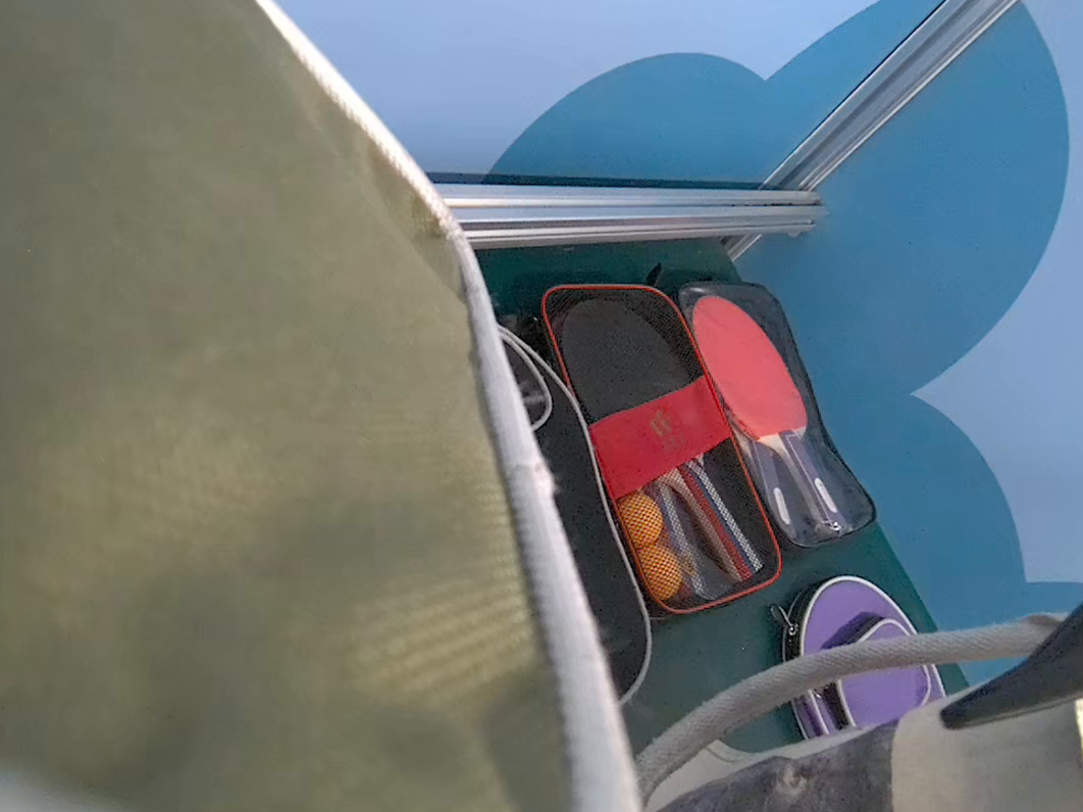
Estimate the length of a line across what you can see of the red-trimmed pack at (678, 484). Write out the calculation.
Actual size ≈ 25.9 cm
Edge pixels: (605, 286), (722, 601)
Size in the image = √((722 - 605)² + (601 - 286)²) = 336 px
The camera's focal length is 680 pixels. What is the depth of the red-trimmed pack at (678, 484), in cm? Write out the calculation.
Distance from the camera = focal length × actual size / size in the image = 680 × 25.9 / 336 = 52.4 cm
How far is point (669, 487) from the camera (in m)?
0.539
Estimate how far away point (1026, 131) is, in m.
0.620
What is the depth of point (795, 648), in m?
0.568
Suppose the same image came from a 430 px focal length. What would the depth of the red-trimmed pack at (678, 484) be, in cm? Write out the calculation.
Distance from the camera = focal length × actual size / size in the image = 430 × 25.9 / 336 = 33.1 cm
